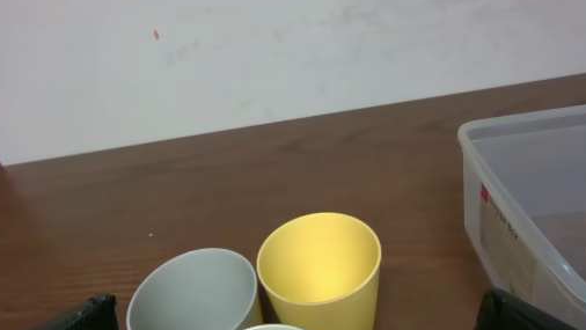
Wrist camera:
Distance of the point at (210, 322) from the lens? 269 mm
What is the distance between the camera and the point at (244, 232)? 393 mm
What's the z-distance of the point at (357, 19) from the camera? 539 mm
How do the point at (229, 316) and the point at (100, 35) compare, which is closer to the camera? the point at (229, 316)
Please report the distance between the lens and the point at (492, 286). 286 mm
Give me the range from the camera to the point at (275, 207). 420 mm
